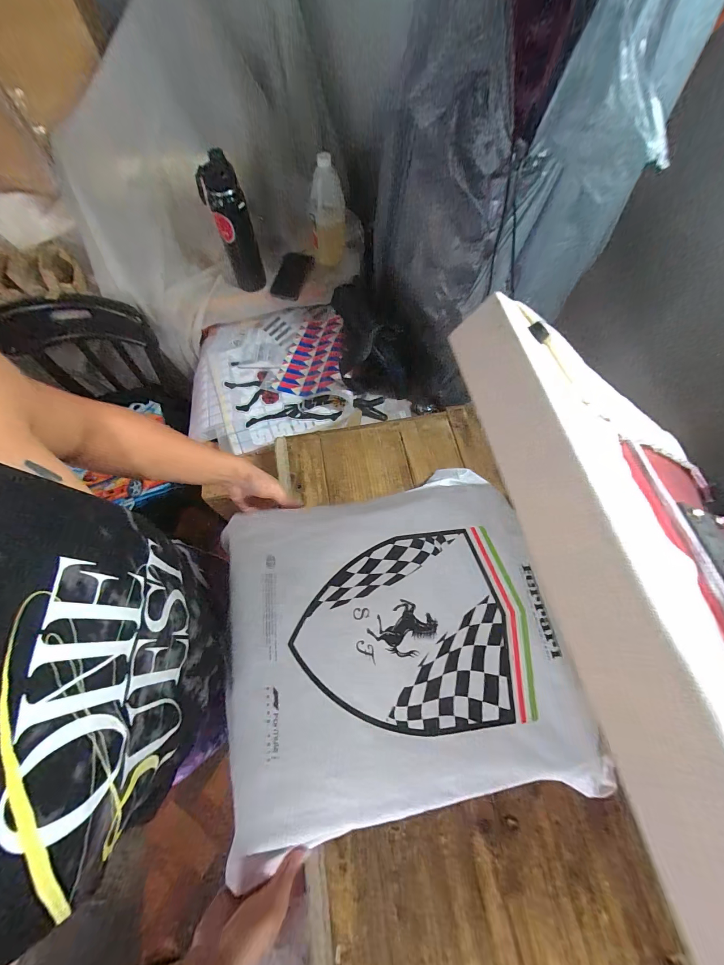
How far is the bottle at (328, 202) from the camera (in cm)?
86.7
